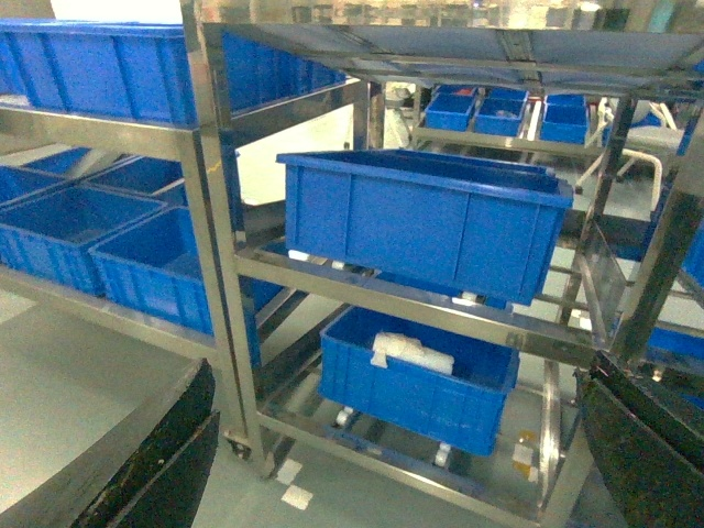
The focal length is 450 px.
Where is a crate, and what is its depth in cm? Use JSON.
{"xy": [455, 409], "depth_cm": 92.4}
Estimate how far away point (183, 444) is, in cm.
8.5
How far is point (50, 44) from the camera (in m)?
0.848
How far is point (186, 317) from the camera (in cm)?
108.1
